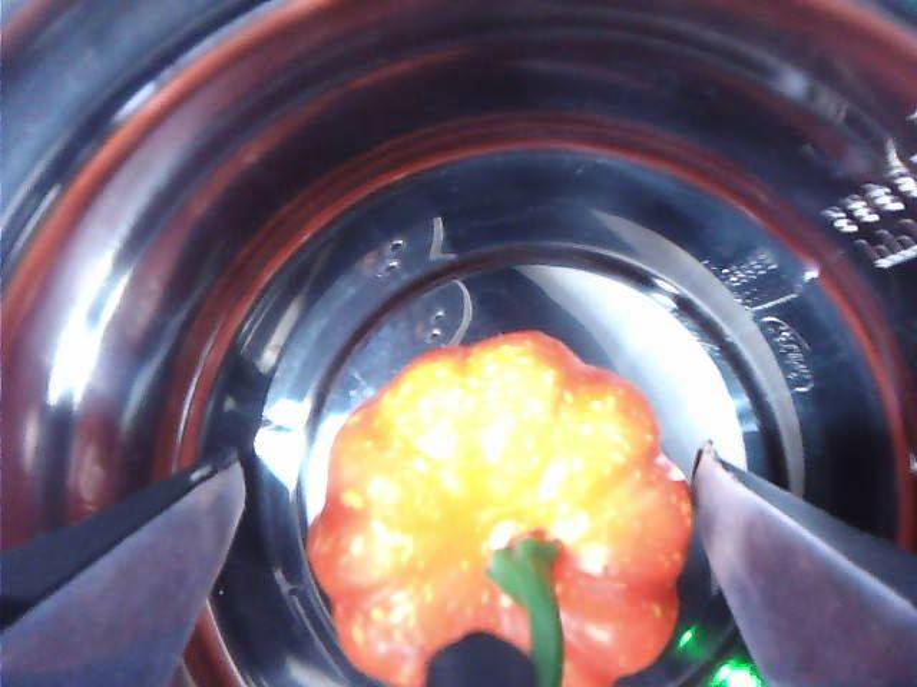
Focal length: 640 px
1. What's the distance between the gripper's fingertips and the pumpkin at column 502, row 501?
Close to 1.8 centimeters.
